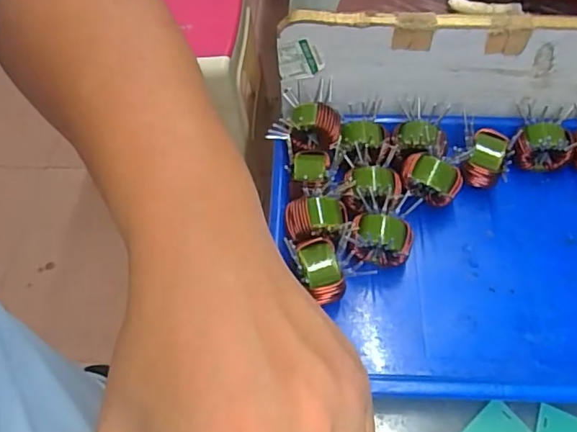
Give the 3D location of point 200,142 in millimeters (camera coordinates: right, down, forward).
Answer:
(-37, -31, 226)

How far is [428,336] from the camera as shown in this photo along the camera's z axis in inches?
16.19

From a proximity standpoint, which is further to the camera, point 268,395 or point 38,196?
point 38,196

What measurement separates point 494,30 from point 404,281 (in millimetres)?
215

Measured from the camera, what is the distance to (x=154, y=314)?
193 millimetres

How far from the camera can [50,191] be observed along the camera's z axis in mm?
1485

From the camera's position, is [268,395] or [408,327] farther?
[408,327]

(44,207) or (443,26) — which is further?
(44,207)

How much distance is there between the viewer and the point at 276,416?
17.2cm

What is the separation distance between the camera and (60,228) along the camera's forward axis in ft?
4.931

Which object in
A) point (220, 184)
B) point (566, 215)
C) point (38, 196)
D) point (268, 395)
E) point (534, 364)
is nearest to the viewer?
point (268, 395)

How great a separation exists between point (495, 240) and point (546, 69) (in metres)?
0.155

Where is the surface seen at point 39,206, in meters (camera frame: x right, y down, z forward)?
(-0.689, -0.029, 1.487)

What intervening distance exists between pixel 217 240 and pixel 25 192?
1454 mm

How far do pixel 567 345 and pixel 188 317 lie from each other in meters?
0.331

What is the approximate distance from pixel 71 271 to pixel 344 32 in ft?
4.255

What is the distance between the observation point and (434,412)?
387 mm

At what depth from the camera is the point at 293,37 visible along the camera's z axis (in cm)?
43.4

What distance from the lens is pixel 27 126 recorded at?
5.340 ft

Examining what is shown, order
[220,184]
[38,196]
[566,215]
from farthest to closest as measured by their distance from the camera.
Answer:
[38,196], [566,215], [220,184]

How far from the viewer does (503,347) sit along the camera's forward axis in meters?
0.405

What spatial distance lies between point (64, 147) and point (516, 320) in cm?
155.9

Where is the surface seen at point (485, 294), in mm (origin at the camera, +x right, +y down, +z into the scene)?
(157, 61, 426)
